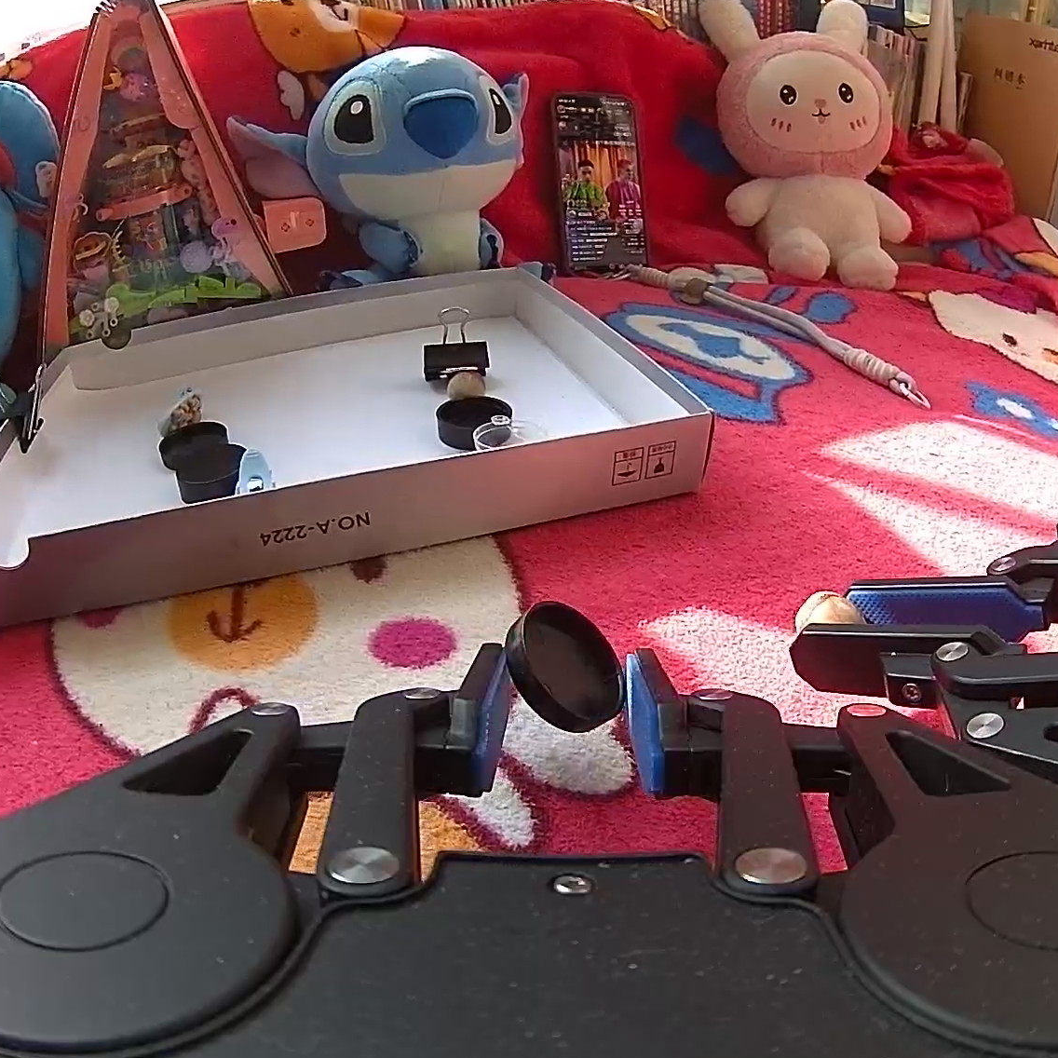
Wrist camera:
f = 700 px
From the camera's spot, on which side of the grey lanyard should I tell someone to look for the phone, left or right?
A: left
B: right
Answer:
A: left
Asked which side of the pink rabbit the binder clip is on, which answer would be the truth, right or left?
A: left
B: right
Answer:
A: left
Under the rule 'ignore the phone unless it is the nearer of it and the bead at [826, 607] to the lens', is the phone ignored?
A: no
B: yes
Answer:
B: yes
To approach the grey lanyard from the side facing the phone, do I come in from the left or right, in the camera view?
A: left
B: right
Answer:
A: left
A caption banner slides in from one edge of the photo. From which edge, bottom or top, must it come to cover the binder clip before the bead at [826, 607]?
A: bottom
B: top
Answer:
B: top
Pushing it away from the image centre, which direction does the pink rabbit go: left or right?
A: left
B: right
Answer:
B: right
